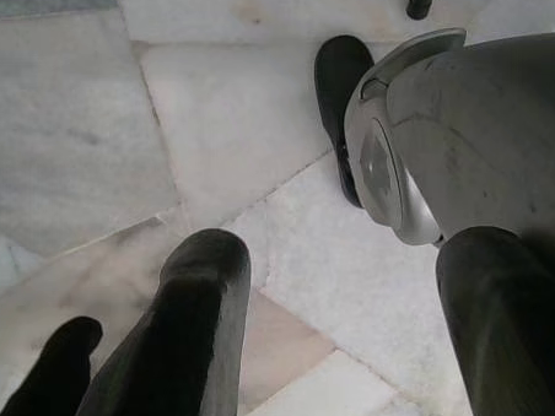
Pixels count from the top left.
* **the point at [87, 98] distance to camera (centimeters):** 60.0
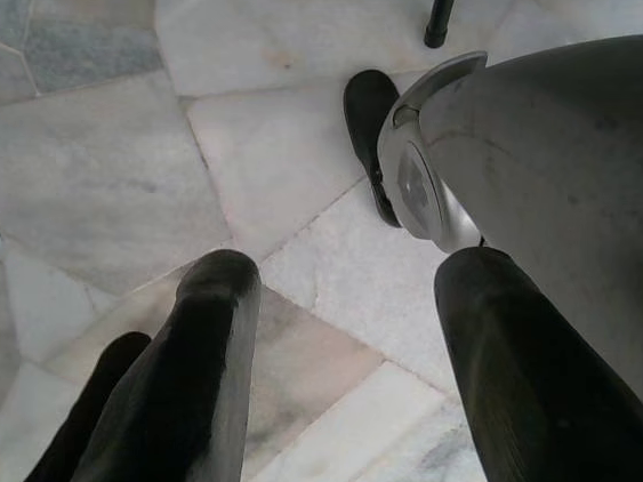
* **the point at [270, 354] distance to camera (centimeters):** 67.3
